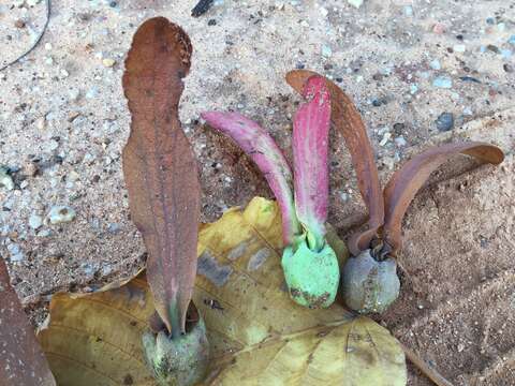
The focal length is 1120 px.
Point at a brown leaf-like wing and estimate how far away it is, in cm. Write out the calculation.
Location: (162, 165)
Edge pixels: (151, 19), (175, 335)
Apparent span = sqrt((175 - 151)^2 + (335 - 19)^2) = 317 px
Physical span ≈ 11.9 cm
Distance = focal length * physical span / apparent span = 1120 * 11.9 / 317 = 42.0 cm
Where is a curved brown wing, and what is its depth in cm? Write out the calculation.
Location: (420, 177)
Edge pixels: (384, 219), (476, 142)
Apparent span = sqrt((476 - 384)^2 + (219 - 142)^2) = 120 px
Physical span ≈ 5.4 cm
Distance = focal length * physical span / apparent span = 1120 * 5.4 / 120 = 50.4 cm
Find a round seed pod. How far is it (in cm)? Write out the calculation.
Location: (311, 275)
Edge pixels: (297, 245), (326, 307)
Apparent span = sqrt((326 - 297)^2 + (307 - 245)^2) = 68 px
Physical span ≈ 2.9 cm
Distance = focal length * physical span / apparent span = 1120 * 2.9 / 68 = 47.8 cm
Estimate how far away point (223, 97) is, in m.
0.612
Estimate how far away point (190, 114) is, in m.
0.598
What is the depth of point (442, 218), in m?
0.568
